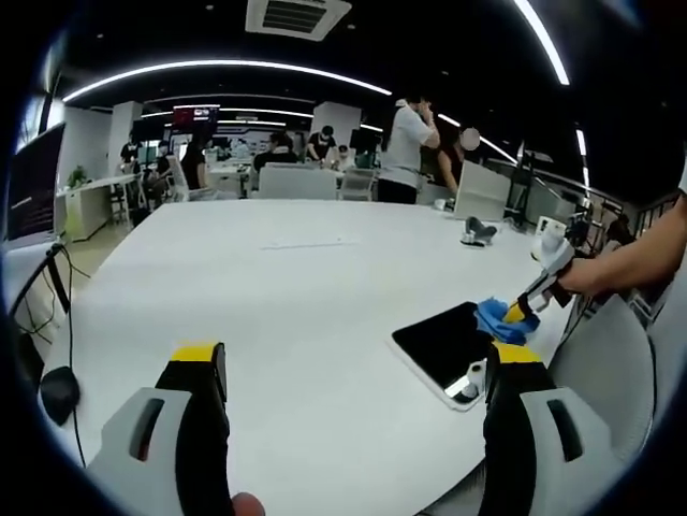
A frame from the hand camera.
Prompt: Which is farther from the spot the photo was taken from, point (418, 284) or point (203, 99)?
A) point (203, 99) B) point (418, 284)
Response: A)

Prompt: Depth estimate for point (339, 237), please.
A) 1.6 m B) 3.5 m C) 0.7 m
Response: C)

Prompt: Point (331, 111) — depth?
A) 2.5 m B) 4.4 m
Response: B)

